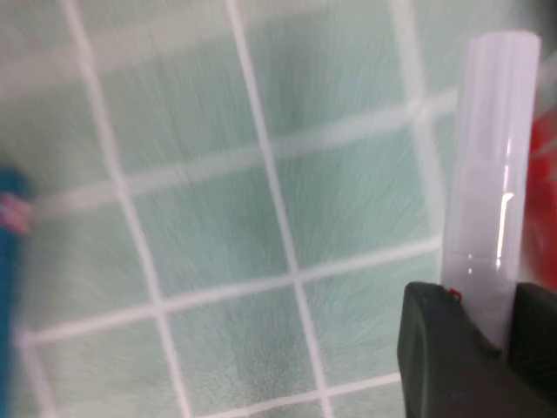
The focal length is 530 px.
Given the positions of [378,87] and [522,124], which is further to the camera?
[378,87]

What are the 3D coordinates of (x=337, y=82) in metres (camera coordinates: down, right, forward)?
(-0.044, 0.021, 0.174)

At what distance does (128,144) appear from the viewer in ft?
0.600

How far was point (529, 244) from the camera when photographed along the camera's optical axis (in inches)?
6.67

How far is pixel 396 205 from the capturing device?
0.589 ft

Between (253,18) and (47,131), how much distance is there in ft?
0.265

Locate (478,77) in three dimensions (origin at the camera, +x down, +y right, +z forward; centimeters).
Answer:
(-2.8, 4.2, 10.8)

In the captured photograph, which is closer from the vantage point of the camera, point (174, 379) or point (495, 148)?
point (495, 148)

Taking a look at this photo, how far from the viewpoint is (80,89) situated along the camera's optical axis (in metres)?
0.181

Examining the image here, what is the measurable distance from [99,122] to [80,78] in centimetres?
1.6

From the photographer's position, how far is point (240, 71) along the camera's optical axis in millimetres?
176

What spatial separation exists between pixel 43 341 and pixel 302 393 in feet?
0.315

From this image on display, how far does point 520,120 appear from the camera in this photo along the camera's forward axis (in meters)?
0.107

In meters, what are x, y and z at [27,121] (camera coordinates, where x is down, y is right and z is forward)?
(-0.033, -0.085, 0.184)

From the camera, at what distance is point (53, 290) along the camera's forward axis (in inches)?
7.57

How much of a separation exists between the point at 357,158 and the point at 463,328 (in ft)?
0.295

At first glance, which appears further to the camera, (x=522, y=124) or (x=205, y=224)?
(x=205, y=224)

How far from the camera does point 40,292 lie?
7.53 inches

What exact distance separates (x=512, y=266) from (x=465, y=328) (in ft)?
0.077

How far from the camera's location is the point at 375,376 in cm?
18.7

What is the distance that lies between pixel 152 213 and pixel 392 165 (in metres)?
0.085
